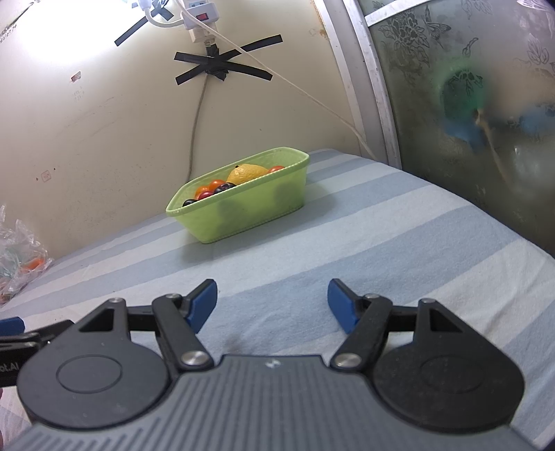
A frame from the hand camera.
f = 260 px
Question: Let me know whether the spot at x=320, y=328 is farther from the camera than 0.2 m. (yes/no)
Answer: no

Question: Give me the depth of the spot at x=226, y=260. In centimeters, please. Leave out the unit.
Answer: 24.4

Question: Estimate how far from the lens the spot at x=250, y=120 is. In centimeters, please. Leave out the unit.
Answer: 50.8

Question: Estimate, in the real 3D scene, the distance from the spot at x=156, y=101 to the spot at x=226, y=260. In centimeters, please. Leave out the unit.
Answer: 41.0

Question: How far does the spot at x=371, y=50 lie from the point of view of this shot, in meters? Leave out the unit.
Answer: 0.396

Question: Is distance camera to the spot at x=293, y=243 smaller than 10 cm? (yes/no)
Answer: no

